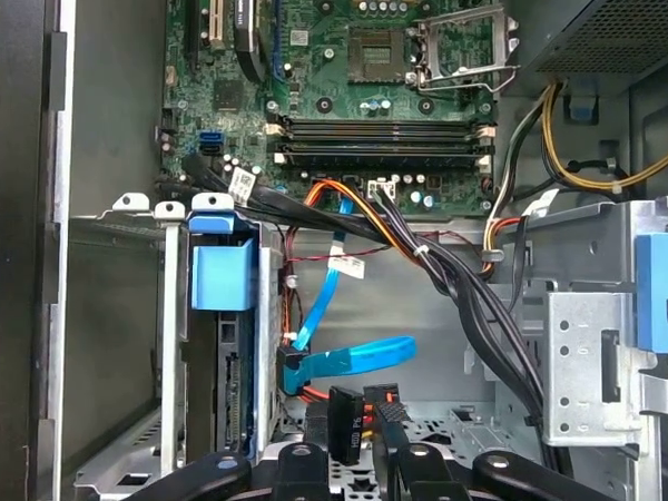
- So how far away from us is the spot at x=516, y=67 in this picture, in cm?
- I'd estimate 30.1 cm.
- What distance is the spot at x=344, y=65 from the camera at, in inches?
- The camera is 12.9 in from the spot at x=344, y=65.
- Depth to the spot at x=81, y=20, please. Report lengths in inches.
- Close to 8.2 in.
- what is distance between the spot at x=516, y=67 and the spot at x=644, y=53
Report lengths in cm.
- About 7.3 cm.
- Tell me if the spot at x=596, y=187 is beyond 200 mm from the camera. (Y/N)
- Y
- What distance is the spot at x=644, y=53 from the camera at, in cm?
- 27.4 cm or so.
